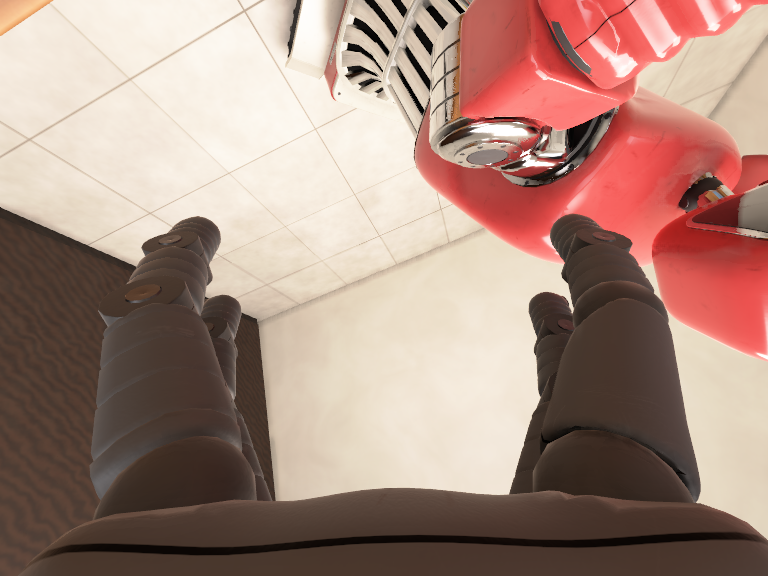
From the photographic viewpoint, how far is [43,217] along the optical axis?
1224mm

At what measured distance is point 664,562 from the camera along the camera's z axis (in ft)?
0.090

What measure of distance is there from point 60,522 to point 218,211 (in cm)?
119.7

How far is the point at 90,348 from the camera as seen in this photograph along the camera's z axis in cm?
123.9

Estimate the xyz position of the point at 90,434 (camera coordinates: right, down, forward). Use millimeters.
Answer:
(-1061, 529, 1132)

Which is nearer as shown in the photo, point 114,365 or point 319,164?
point 114,365

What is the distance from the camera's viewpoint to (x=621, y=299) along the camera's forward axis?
0.231 ft

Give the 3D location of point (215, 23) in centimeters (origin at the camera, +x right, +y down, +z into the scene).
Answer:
(-46.9, -73.6, 87.2)

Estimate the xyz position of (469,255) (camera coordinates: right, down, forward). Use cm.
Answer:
(58.1, -22.1, 212.8)

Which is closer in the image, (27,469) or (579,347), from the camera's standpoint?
(579,347)

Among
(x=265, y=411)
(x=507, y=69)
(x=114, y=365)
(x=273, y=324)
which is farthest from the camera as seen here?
(x=273, y=324)

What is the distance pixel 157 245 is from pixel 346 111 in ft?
4.188

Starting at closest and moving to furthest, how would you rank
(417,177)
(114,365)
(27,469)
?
(114,365) < (27,469) < (417,177)

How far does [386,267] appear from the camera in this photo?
89.33 inches

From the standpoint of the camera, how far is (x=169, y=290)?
2.95 inches

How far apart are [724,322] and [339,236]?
5.536 feet

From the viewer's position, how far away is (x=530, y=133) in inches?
9.82

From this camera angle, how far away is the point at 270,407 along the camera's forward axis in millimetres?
2148

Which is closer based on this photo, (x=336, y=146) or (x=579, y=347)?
(x=579, y=347)

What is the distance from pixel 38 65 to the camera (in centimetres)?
84.7

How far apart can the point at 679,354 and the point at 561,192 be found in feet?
6.164

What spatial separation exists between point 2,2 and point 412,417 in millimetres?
1944

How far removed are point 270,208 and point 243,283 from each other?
67.1 cm
